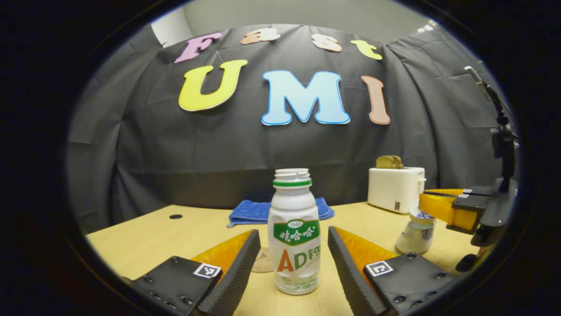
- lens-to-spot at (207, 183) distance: 57.2 cm
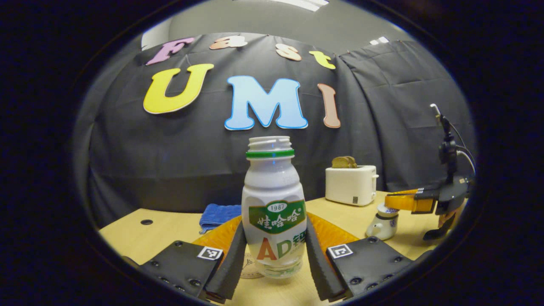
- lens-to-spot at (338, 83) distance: 61.1 cm
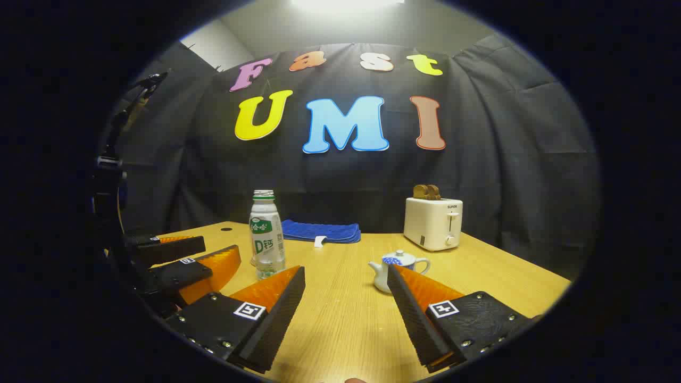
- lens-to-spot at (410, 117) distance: 65.2 cm
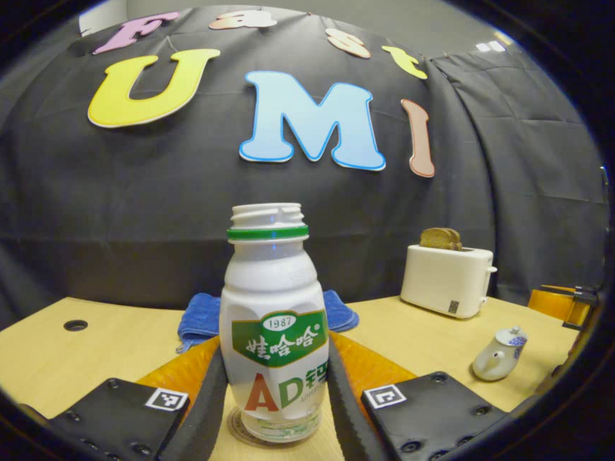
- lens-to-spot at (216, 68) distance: 42.8 cm
